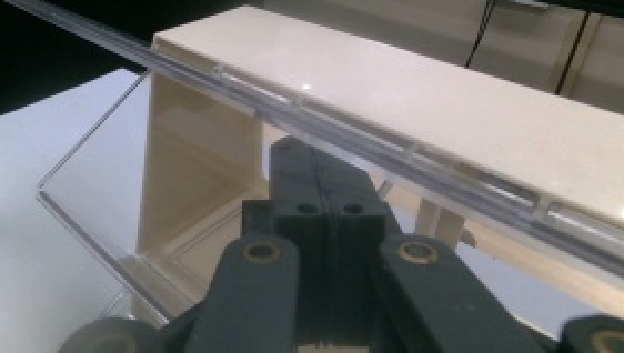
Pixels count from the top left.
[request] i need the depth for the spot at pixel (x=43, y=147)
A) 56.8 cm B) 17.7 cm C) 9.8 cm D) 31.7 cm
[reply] A)
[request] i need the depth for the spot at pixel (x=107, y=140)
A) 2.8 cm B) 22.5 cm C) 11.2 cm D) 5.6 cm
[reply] B)
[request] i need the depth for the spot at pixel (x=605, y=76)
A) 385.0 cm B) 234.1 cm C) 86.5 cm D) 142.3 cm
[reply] D)
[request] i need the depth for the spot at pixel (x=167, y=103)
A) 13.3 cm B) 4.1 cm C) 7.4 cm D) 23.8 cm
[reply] D)
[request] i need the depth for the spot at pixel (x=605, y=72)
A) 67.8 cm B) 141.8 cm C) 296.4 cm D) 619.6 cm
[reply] B)
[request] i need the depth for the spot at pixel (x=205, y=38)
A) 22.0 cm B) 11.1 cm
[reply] A)
